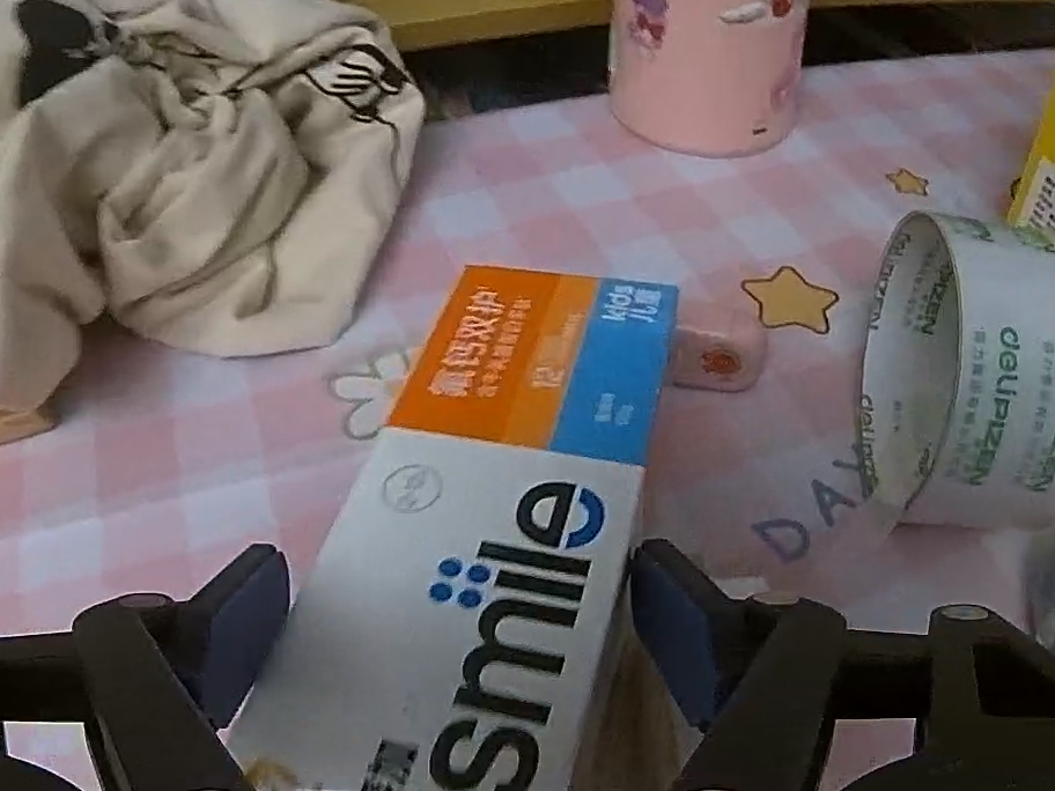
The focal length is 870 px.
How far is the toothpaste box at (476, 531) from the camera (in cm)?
15.9
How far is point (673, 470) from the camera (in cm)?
24.5
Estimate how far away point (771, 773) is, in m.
0.07
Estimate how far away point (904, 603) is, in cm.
20.7
